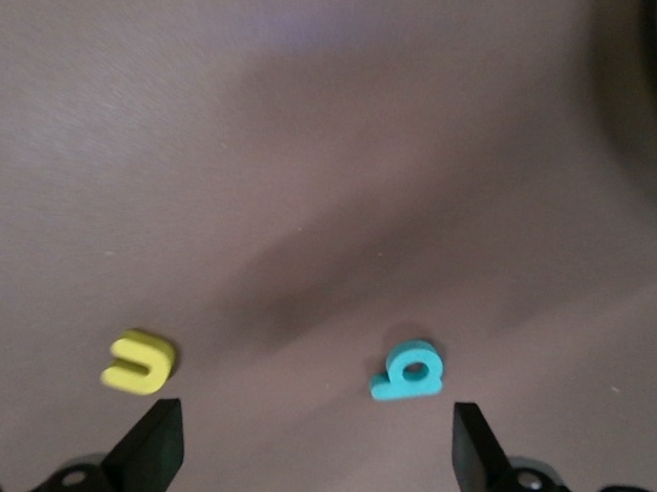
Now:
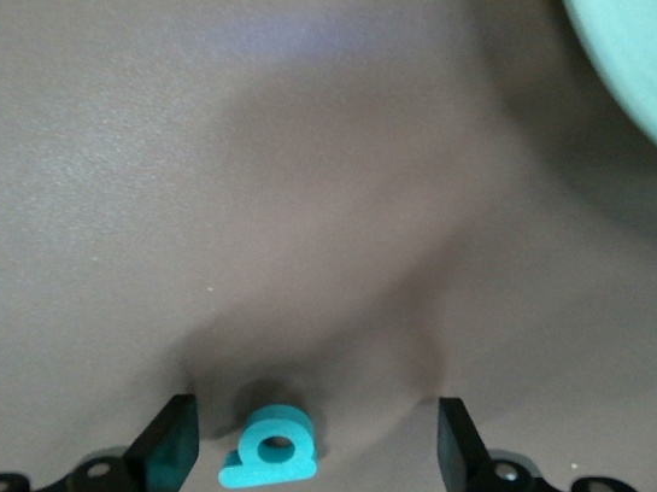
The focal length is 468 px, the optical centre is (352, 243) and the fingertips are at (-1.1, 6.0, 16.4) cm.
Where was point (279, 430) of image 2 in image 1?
[419, 357]
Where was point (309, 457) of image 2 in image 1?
[438, 377]
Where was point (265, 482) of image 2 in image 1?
[405, 395]
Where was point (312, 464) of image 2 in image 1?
[439, 383]
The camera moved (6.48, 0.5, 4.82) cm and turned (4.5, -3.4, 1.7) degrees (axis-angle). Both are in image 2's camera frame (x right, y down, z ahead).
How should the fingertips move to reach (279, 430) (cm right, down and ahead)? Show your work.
Same point in image 1: (419, 357)
Lens distortion: small
Corrected for the turn = (419, 357) rotated by (-4.5, 3.4, -1.7) degrees = (454, 396)
Parallax in x = 454 - 279 = 175 px
Pixels from centre = 454 - 352 = 102 px
Depth = (focal length * move right - pixels from centre * move ahead) / parallax = (468 * 6.48 - 102 * 4.82) / 175 = (3032.64 - 491.64) / 175 = 2541 / 175 = 14.5 cm
Right of the camera = (x - centre x) * depth / focal length = (279 - 352) * 14.5 / 468 = -2.3 cm
Down from the camera = (y - centre y) * depth / focal length = (430 - 243) * 14.5 / 468 = 5.8 cm
Offset = (right, down, depth) - fingertips = (-2.3, 5.8, 14.5) - (-1.1, 6.0, 16.4) = (-1.2, -0.2, -1.9) cm
Between the fingers? yes
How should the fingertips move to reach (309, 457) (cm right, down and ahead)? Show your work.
Same point in image 1: (438, 377)
Lens distortion: small
Corrected for the turn = (438, 377) rotated by (-4.5, 3.4, -1.7) degrees = (474, 417)
Parallax in x = 474 - 309 = 165 px
Pixels from centre = 474 - 352 = 122 px
Depth = (focal length * move right - pixels from centre * move ahead) / parallax = (468 * 6.48 - 122 * 4.82) / 165 = (3032.64 - 588.04) / 165 = 2444.6 / 165 = 14.8 cm
Right of the camera = (x - centre x) * depth / focal length = (309 - 352) * 14.8 / 468 = -1.4 cm
Down from the camera = (y - centre y) * depth / focal length = (457 - 243) * 14.8 / 468 = 6.8 cm
Offset = (right, down, depth) - fingertips = (-1.4, 6.8, 14.8) - (-1.1, 6.0, 16.4) = (-0.3, 0.8, -1.6) cm
Between the fingers? yes
